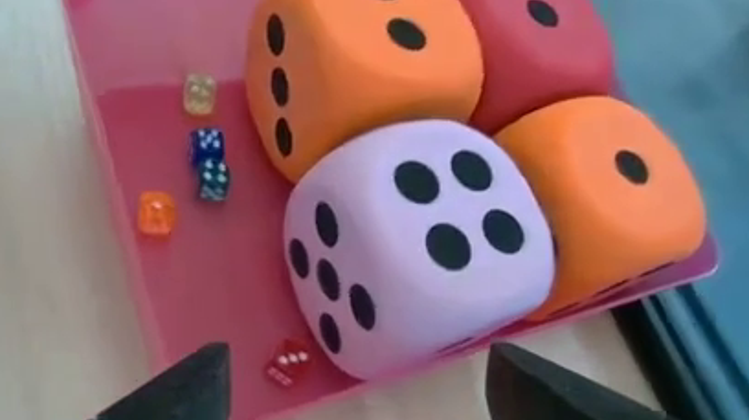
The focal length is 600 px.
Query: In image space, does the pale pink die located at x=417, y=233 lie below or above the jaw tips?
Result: above
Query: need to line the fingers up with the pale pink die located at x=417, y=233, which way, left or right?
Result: right
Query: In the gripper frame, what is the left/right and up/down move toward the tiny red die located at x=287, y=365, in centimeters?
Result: 2.0 centimeters left, 7.0 centimeters down
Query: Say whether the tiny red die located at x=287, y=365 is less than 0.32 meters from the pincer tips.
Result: yep
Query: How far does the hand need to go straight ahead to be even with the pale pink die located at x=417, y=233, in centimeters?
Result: 9.8 centimeters
